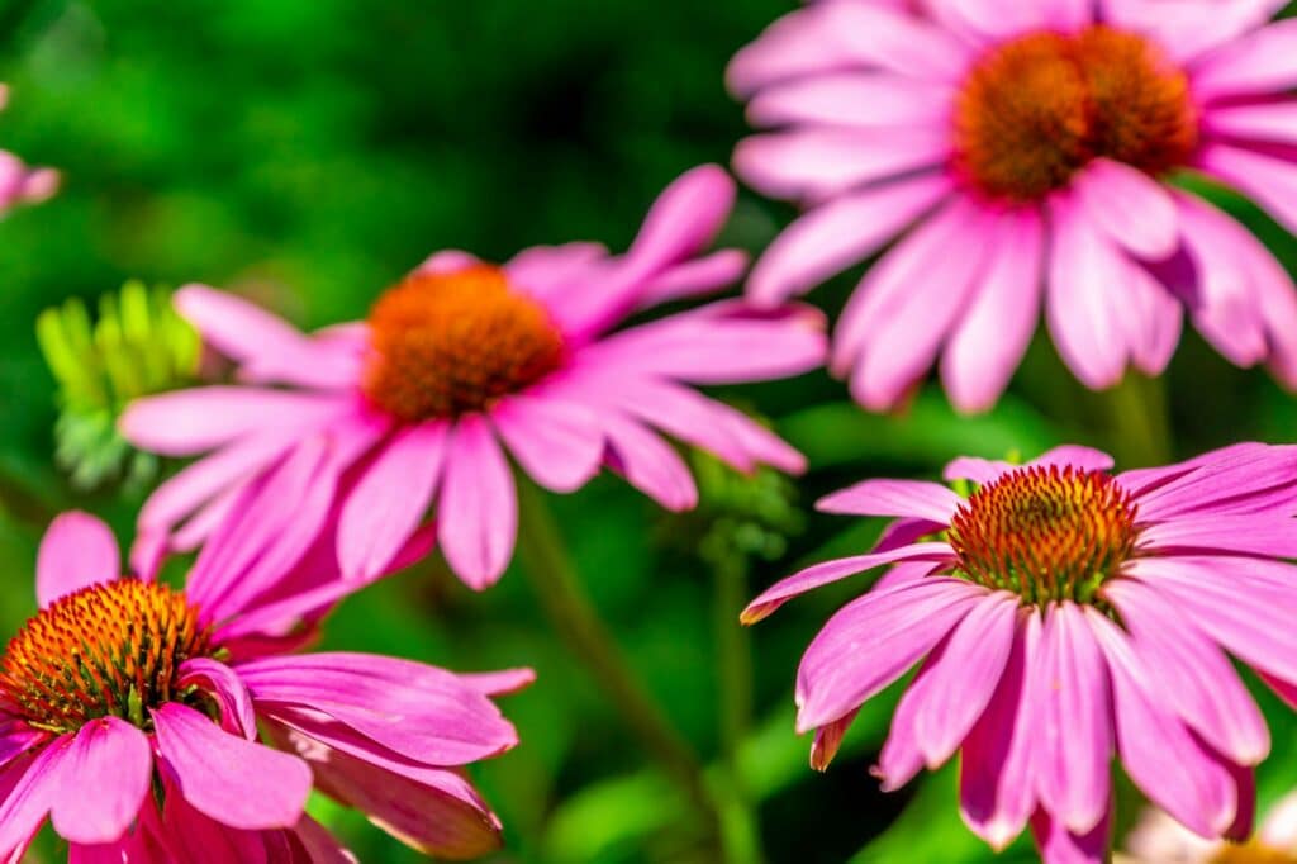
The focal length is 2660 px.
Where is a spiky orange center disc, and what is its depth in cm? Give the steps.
Pixel: (1069, 110)
Edges: (955, 131), (1188, 90)
Size in the image = sqrt((1188 - 955)**2 + (131 - 90)**2) = 237 px
Physical size ~ 4.0 cm
Distance from the camera = focal length * physical size / size in the image = 2660 * 4.0 / 237 = 44.9 cm
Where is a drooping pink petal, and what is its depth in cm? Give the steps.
Pixel: (388, 702)
Edges: (240, 665), (516, 739)
Size in the image = sqrt((516 - 240)**2 + (739 - 665)**2) = 286 px
Physical size ~ 3.7 cm
Distance from the camera = focal length * physical size / size in the image = 2660 * 3.7 / 286 = 34.4 cm
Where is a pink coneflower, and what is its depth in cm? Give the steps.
Pixel: (485, 389)
Edges: (132, 441), (817, 317)
Size in the image = sqrt((817 - 132)**2 + (441 - 317)**2) = 696 px
Physical size ~ 11.5 cm
Distance from the camera = focal length * physical size / size in the image = 2660 * 11.5 / 696 = 44.0 cm
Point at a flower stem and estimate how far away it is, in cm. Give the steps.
Pixel: (603, 649)
Edges: (521, 478), (717, 832)
Size in the image = sqrt((717 - 521)**2 + (832 - 478)**2) = 405 px
Physical size ~ 6.4 cm
Distance from the camera = focal length * physical size / size in the image = 2660 * 6.4 / 405 = 42.0 cm
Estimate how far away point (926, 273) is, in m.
0.456
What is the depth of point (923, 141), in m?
0.480
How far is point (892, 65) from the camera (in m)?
0.490
